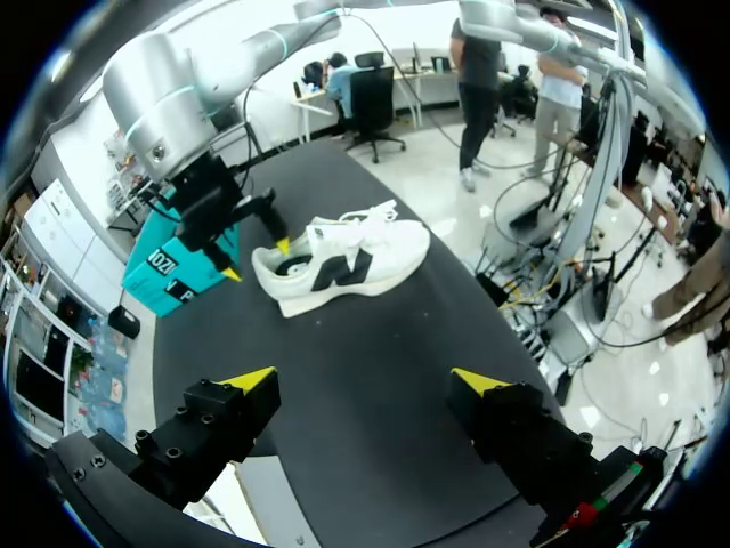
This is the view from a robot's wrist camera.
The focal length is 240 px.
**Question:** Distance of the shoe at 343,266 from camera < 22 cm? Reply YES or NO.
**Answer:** NO

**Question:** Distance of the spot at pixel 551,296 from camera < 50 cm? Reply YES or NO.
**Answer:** NO

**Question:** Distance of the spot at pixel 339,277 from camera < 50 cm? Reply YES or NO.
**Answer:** YES

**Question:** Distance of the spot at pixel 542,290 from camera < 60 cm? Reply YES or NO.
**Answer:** NO

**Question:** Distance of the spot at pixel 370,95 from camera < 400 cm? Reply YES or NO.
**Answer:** YES

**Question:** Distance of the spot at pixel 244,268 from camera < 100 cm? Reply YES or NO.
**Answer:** YES

